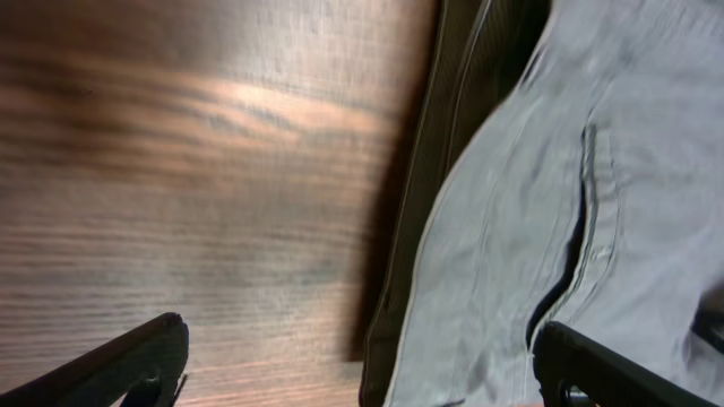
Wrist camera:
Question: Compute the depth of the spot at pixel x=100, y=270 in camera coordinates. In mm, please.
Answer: 130

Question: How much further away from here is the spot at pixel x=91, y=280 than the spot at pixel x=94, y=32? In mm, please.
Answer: 24

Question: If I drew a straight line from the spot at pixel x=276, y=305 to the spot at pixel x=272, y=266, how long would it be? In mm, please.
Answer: 20

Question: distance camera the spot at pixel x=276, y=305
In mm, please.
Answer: 163

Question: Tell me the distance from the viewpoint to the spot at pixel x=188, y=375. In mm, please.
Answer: 159

